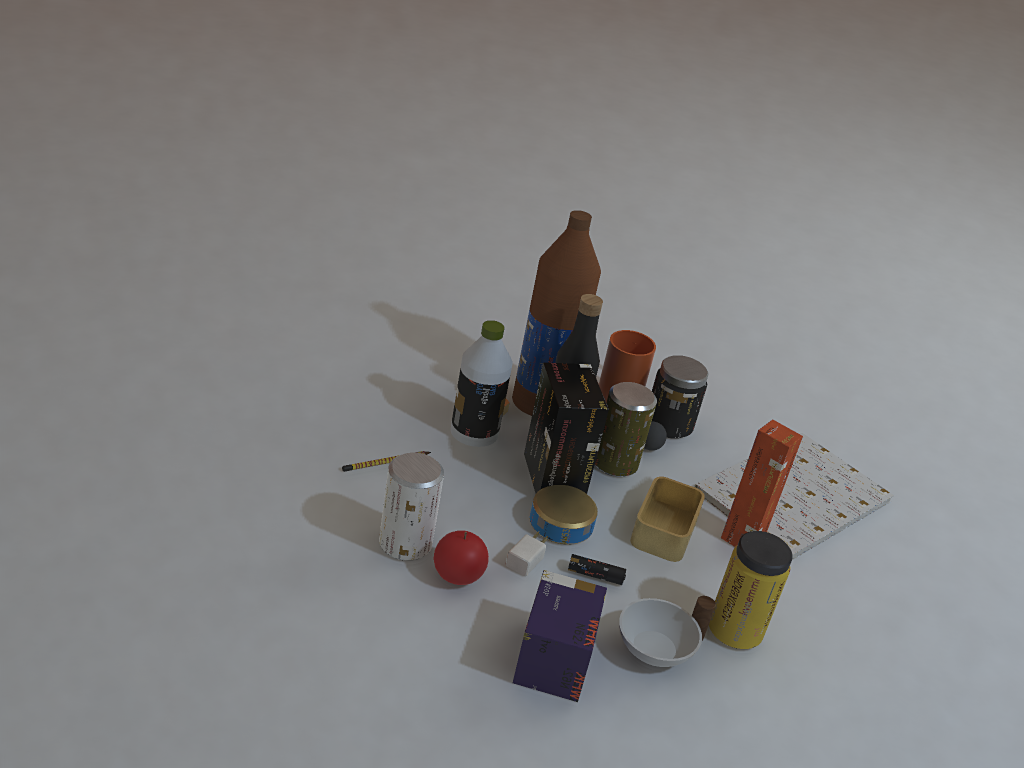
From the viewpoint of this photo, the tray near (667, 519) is 5.1ft away.
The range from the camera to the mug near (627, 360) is 5.5ft.
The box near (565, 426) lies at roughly 4.9ft from the camera.
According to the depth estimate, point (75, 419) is 5.0ft from the camera.
